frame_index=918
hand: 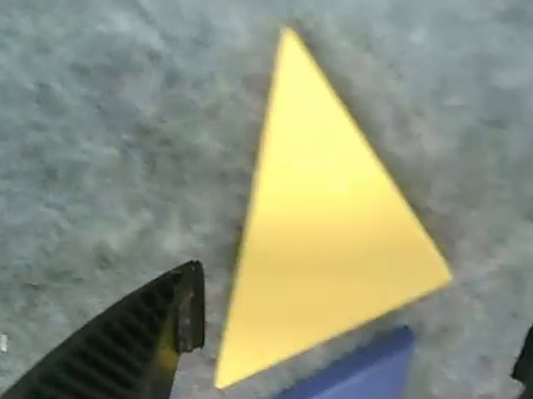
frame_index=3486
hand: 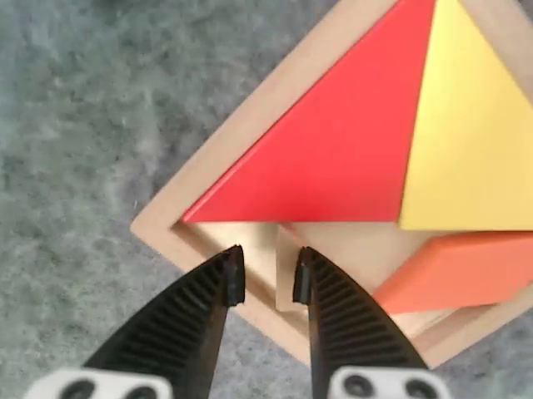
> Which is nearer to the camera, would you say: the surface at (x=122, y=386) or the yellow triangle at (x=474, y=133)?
The surface at (x=122, y=386).
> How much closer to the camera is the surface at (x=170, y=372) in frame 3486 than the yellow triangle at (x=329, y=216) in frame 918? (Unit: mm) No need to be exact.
49 mm.
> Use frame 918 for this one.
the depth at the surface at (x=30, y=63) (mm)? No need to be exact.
113 mm.
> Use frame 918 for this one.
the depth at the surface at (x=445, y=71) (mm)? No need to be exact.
116 mm.
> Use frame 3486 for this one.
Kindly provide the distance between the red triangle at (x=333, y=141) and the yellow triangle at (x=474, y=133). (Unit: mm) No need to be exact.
40 mm.
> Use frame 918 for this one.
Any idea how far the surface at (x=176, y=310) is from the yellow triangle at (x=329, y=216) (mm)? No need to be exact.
40 mm.
